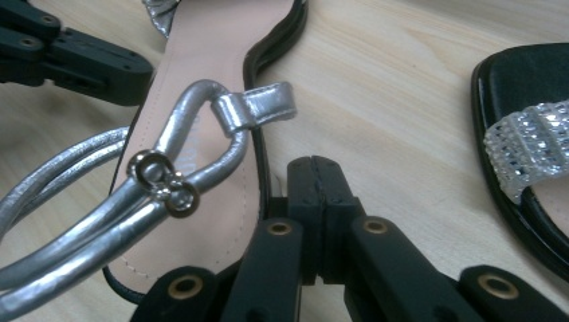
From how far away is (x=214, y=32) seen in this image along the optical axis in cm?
16.4

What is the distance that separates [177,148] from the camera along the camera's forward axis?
2.58 inches

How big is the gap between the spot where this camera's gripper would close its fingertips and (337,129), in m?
0.045

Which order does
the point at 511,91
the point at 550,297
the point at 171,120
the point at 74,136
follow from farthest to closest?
the point at 74,136
the point at 511,91
the point at 550,297
the point at 171,120

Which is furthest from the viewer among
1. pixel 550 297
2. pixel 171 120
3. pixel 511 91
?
pixel 511 91

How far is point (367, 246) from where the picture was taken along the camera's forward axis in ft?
0.206

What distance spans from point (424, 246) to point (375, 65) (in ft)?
0.327

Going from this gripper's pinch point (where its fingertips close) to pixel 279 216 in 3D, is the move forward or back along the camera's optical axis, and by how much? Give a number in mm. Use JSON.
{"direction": "back", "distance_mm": 33}

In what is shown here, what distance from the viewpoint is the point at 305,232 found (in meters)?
0.075

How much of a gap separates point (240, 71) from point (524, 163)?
11.9 centimetres

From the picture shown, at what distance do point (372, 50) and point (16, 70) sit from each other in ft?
0.558

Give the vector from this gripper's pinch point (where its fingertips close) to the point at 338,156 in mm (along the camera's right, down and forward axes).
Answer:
(18, -9, 28)

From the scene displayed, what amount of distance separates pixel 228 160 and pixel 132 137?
0.179ft

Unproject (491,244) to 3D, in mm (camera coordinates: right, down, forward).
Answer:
(83, 34, 116)

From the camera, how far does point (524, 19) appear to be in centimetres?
16.6

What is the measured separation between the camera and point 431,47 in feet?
0.539

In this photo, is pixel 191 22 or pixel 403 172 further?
pixel 191 22

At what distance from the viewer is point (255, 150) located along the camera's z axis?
0.328ft

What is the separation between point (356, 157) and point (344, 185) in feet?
0.190

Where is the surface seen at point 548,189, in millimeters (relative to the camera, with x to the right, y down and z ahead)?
(100, 11, 110)

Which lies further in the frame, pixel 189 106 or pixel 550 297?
pixel 550 297

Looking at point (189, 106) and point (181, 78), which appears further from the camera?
point (181, 78)

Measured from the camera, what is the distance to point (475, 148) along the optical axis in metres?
0.134

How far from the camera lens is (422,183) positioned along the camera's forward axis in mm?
130

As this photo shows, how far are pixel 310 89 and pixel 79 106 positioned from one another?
0.454 ft

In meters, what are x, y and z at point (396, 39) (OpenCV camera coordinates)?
(0.066, -0.071, 0.170)

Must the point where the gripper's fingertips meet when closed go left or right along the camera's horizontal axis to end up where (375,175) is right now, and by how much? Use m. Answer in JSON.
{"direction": "right", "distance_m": 0.033}
